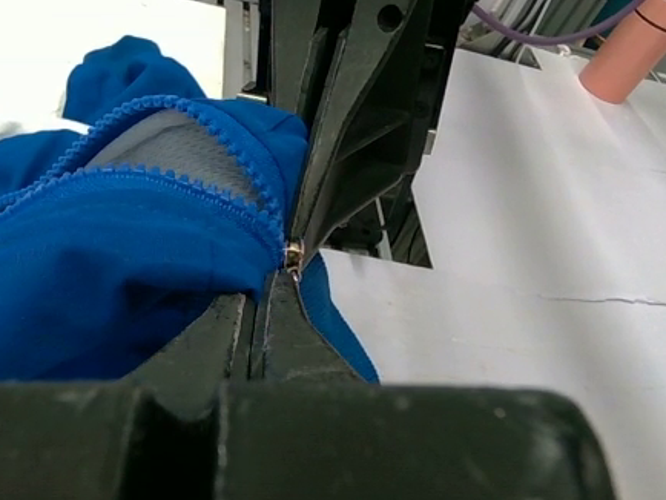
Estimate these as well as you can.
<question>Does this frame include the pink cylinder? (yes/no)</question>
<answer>yes</answer>
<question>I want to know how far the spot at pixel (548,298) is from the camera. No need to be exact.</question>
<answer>50 cm</answer>
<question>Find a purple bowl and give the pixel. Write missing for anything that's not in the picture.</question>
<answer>missing</answer>
